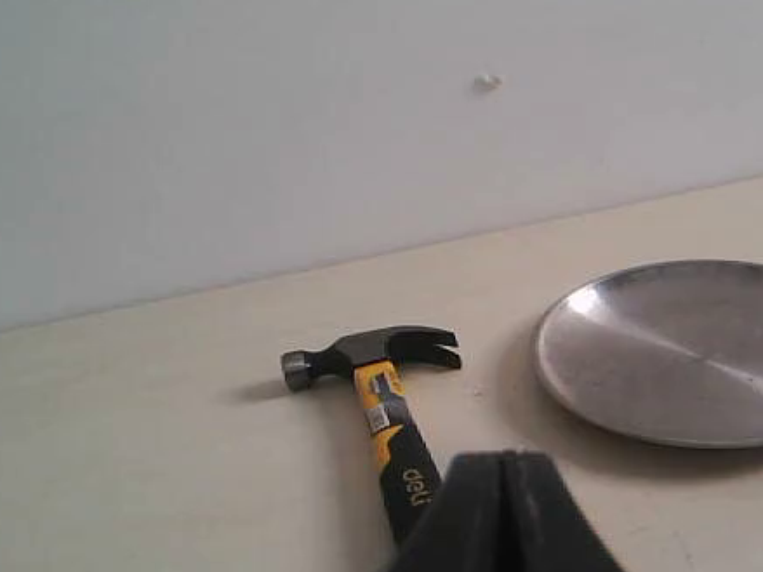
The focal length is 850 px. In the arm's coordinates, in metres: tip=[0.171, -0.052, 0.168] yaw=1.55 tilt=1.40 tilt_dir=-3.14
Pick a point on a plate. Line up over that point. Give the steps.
Plate: pixel (711, 352)
Spot straight below the gripper: below the picture
Error right in the picture ~ 0.099 m
Error up in the picture ~ 0.334 m
Picture right, in the arm's axes = (cos(yaw), sin(yaw)) = (cos(1.55), sin(1.55)) = (0.021, 1.000)
Picture up, in the arm's axes = (-sin(yaw), cos(yaw)) = (-1.000, 0.021)
Move = error right * picture right + error up * picture up = 0.099 * (0.021, 1.000) + 0.334 * (-1.000, 0.021) = (-0.332, 0.106) m
New position = tip + move = (0.171, -0.052) + (-0.332, 0.106) = (-0.161, 0.054) m
Length of the move = sqrt((-0.332)**2 + 0.106**2) = 0.349 m
Lined up before the move (within 0.02 m)? 0.349 >= 0.02, so no
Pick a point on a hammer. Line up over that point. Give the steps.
Hammer: pixel (383, 412)
Spot straight below the gripper: below the picture
Error right in the picture ~ -0.089 m
Error up in the picture ~ 0.275 m
Picture right, in the arm's axes = (cos(yaw), sin(yaw)) = (cos(1.55), sin(1.55)) = (0.021, 1.000)
Picture up, in the arm's axes = (-sin(yaw), cos(yaw)) = (-1.000, 0.021)
Move = error right * picture right + error up * picture up = -0.089 * (0.021, 1.000) + 0.275 * (-1.000, 0.021) = (-0.277, -0.083) m
New position = tip + move = (0.171, -0.052) + (-0.277, -0.083) = (-0.106, -0.135) m
Length of the move = sqrt((-0.277)**2 + (-0.083)**2) = 0.289 m
Lined up before the move (within 0.02 m)? 0.289 >= 0.02, so no
